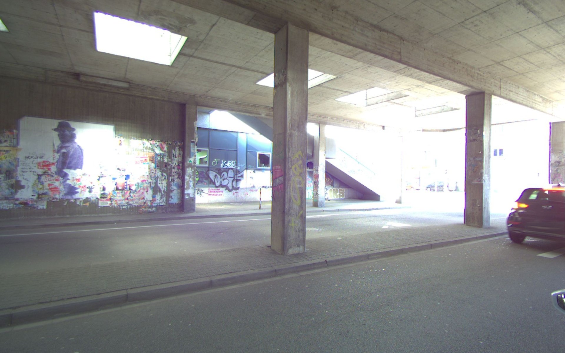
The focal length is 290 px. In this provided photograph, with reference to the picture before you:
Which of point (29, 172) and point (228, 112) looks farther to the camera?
point (228, 112)

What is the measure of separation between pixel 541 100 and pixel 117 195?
1691 centimetres

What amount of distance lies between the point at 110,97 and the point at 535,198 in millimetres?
13412

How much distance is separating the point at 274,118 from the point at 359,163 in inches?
613

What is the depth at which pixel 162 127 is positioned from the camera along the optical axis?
11918 mm

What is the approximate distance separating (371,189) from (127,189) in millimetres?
15550

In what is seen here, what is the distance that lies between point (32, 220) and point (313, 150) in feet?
39.9

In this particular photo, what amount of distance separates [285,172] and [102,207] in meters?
8.93

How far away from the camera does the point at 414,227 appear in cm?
819

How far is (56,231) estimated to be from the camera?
7747 millimetres

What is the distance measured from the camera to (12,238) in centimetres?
678

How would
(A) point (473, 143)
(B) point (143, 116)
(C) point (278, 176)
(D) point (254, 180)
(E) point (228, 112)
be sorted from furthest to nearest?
(D) point (254, 180) > (E) point (228, 112) > (B) point (143, 116) > (A) point (473, 143) > (C) point (278, 176)

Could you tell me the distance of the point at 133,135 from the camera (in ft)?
37.4

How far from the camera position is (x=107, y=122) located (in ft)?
35.7

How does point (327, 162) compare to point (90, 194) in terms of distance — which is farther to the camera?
point (327, 162)

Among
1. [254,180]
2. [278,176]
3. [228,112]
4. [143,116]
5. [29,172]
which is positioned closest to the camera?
[278,176]

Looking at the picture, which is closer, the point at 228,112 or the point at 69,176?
the point at 69,176

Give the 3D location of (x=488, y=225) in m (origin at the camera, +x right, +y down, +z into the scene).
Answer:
(6.30, 1.38, 8.95)

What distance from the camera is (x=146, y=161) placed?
11629mm

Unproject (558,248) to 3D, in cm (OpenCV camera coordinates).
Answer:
(614, 151, 651)

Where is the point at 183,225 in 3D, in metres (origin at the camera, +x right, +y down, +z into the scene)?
(-3.11, 1.39, 8.90)

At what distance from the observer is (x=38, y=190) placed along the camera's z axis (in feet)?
32.4

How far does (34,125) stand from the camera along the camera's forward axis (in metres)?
9.81
